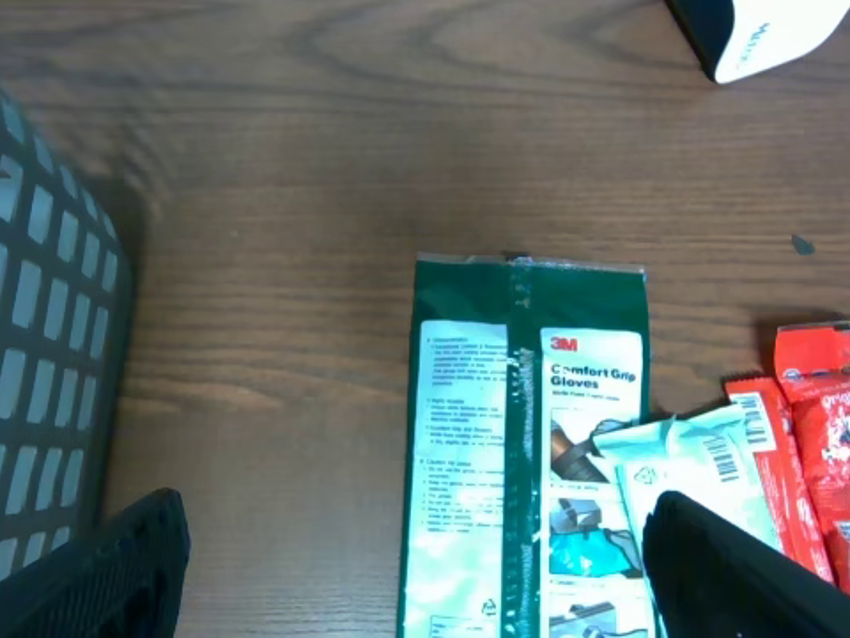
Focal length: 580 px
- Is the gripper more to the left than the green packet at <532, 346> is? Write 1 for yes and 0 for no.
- 1
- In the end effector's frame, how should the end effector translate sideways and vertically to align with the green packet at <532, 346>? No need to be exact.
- It's 7 centimetres to the right and 9 centimetres down.
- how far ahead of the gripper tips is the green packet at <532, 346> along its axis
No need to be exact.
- Something like 22 centimetres.
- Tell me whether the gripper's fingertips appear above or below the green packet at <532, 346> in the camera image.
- The gripper's fingertips appear below the green packet at <532, 346> in the camera image.
